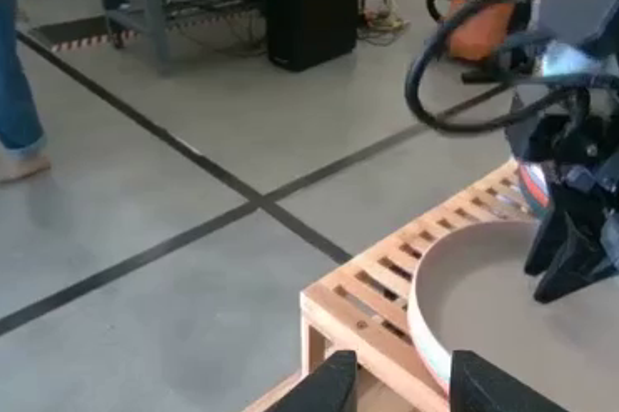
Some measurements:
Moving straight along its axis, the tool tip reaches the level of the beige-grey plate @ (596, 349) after 23.4 cm.
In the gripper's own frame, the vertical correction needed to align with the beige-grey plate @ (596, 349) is 11.4 cm down.
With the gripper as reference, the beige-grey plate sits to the right.
